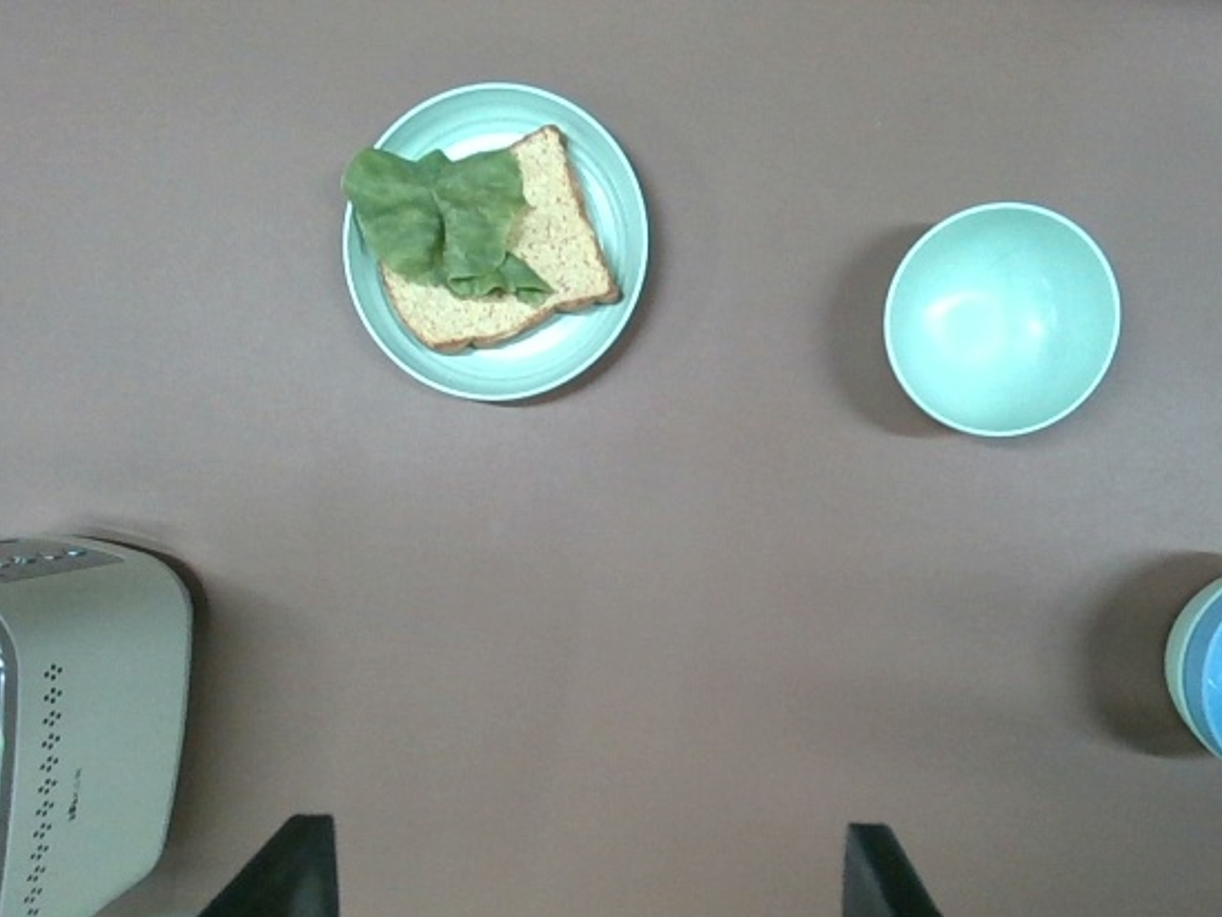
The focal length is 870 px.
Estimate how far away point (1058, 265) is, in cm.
51.6
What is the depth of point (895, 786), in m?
0.584
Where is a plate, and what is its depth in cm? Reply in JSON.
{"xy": [468, 121], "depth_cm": 55.8}
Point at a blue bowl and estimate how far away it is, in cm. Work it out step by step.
Location: (1002, 301)
Edges: (1001, 203), (1001, 435)
Size in the image = 435 - 203 = 232 px
Physical size ≈ 13.5 cm
Distance = focal length × physical size / size in the image = 870 × 13.5 / 232 = 50.6 cm
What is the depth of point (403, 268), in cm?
54.8
